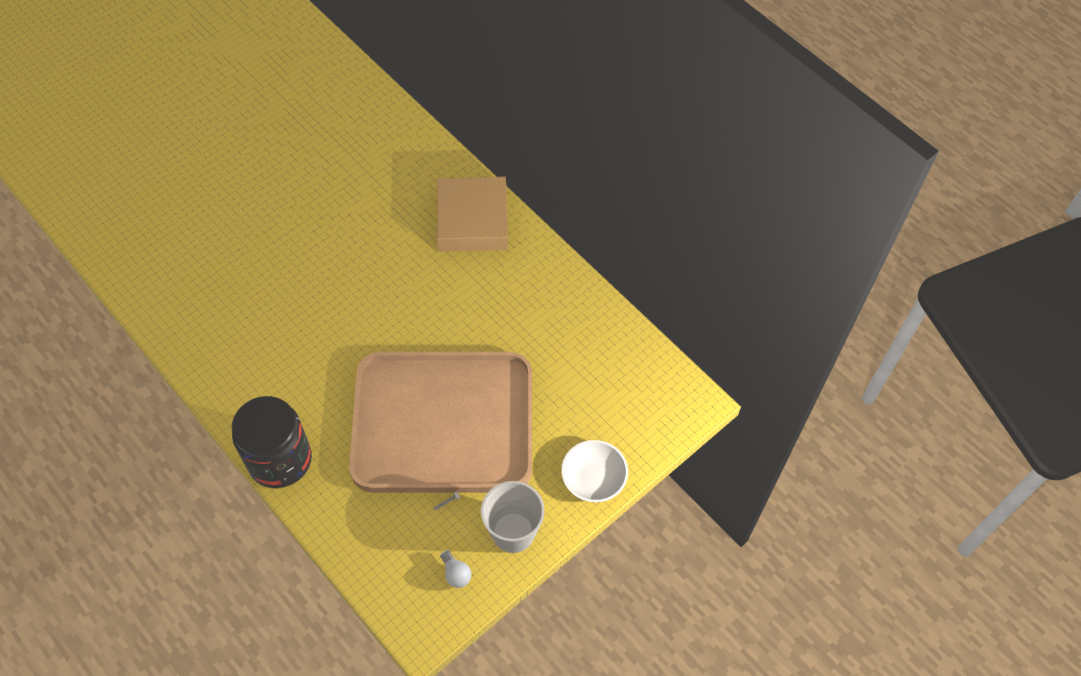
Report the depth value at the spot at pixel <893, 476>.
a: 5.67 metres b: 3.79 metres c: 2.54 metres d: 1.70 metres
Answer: c
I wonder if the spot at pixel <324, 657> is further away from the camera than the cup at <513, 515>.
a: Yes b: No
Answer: a
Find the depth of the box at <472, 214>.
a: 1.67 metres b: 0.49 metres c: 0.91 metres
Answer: a
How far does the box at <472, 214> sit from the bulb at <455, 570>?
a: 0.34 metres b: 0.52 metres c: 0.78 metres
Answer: b
